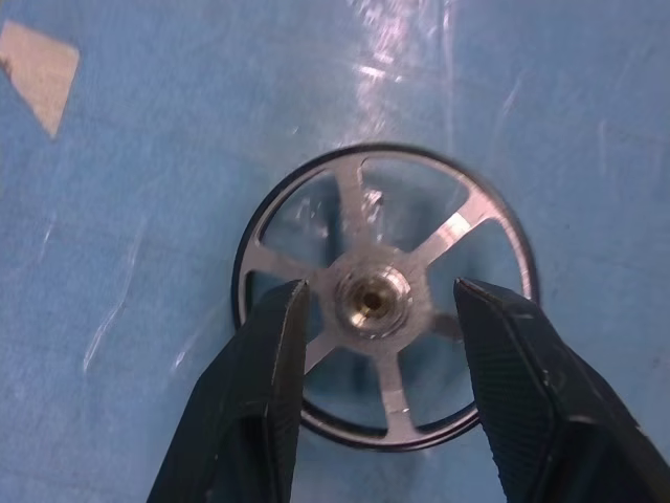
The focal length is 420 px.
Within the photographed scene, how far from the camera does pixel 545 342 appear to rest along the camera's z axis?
2.80 inches

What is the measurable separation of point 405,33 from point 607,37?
0.263 ft

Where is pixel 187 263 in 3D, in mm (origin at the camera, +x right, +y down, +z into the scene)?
(-53, 4, 146)

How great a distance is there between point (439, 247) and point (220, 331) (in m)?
0.081

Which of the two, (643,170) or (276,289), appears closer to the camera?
(276,289)

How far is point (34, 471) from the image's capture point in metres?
0.143

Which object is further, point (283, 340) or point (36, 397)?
point (36, 397)

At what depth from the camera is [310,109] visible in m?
0.150

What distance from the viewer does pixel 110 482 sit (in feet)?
0.476

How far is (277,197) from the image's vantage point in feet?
0.420

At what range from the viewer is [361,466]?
14.1 cm

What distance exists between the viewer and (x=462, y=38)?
153 mm

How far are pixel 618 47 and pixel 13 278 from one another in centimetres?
24.2

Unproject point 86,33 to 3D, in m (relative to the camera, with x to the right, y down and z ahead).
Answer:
(-0.090, -0.079, 0.144)

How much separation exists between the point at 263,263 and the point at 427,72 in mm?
95

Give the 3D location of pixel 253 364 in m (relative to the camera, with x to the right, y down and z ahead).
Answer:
(-0.014, 0.019, 0.070)

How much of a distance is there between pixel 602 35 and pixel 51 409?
249 mm

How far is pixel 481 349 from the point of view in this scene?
0.292 feet

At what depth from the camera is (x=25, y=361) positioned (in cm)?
14.3

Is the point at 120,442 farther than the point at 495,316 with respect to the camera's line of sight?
Yes

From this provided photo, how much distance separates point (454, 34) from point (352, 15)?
0.129ft
